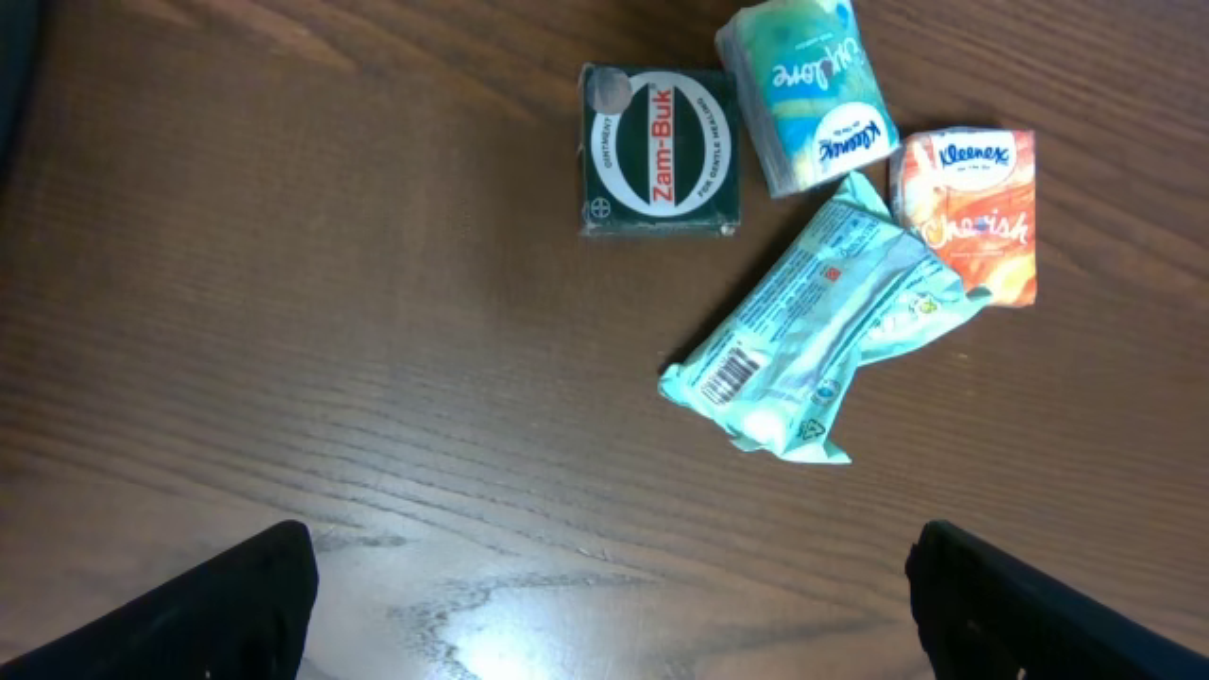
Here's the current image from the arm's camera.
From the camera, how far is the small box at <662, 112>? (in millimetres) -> Approx. 238 millimetres.
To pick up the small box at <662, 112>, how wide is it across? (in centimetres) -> Approx. 6.1 centimetres.
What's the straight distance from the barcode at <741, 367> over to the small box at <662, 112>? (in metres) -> Approx. 0.104 metres.
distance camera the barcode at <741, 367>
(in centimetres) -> Approx. 24.4 centimetres.
